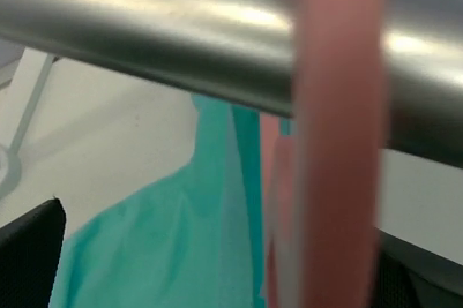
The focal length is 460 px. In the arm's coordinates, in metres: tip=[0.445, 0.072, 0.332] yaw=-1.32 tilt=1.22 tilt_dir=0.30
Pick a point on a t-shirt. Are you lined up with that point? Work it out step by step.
T-shirt: pixel (158, 301)
Spot straight below the gripper: (186, 201)
Gap right in the picture: about -0.072 m
Gap up in the picture: about -0.029 m
Picture right, in the arm's axes = (cos(yaw), sin(yaw)) = (cos(-1.32), sin(-1.32)) = (0.248, -0.969)
Picture up, in the arm's axes = (-sin(yaw), cos(yaw)) = (0.969, 0.248)
Move = gap right * picture right + gap up * picture up = -0.072 * (0.248, -0.969) + (-0.029) * (0.969, 0.248) = (-0.046, 0.063) m
Goal = tip + move = (0.445, 0.072) + (-0.046, 0.063) = (0.399, 0.135) m
Length of the move = sqrt((-0.046)^2 + 0.063^2) = 0.078 m
Lined up (within 0.02 m)? 0.078 >= 0.02, so no
